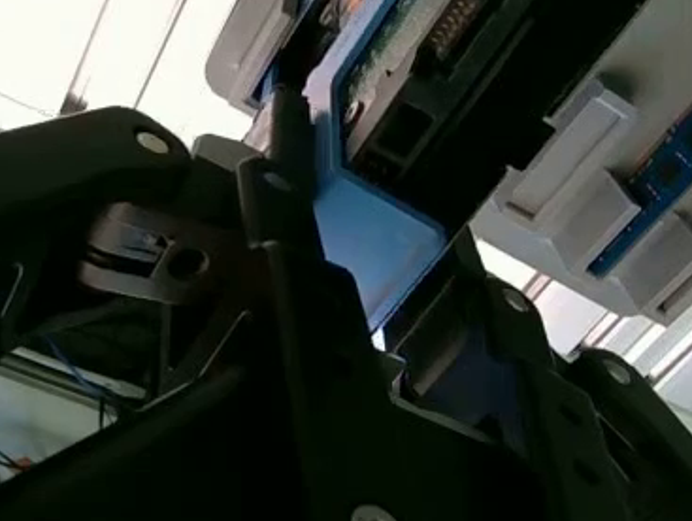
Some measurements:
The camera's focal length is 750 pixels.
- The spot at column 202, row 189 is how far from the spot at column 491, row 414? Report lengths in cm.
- About 5.2 centimeters apart.
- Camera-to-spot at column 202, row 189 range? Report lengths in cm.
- That's 11.0 centimeters.
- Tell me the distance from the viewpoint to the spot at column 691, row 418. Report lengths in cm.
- I'd say 36.7 centimeters.
